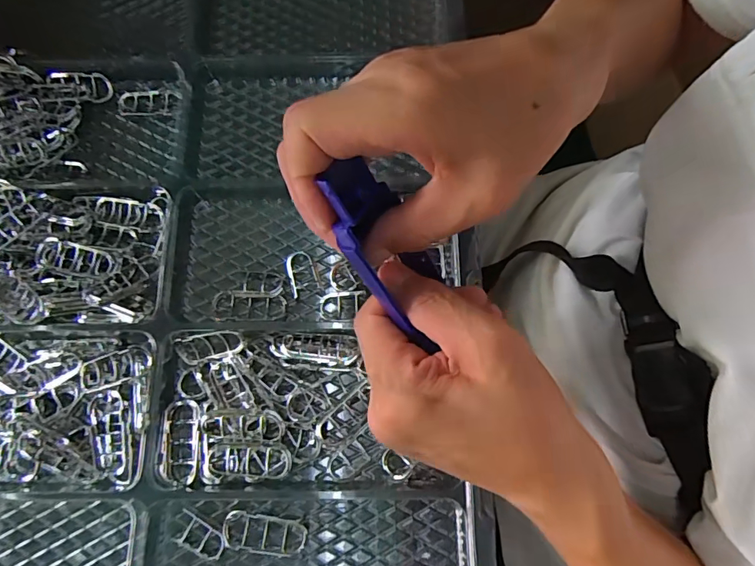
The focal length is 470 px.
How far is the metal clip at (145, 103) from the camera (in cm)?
37.4
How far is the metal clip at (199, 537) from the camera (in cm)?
29.8
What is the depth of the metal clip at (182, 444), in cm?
30.6
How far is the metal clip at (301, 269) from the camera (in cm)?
34.1
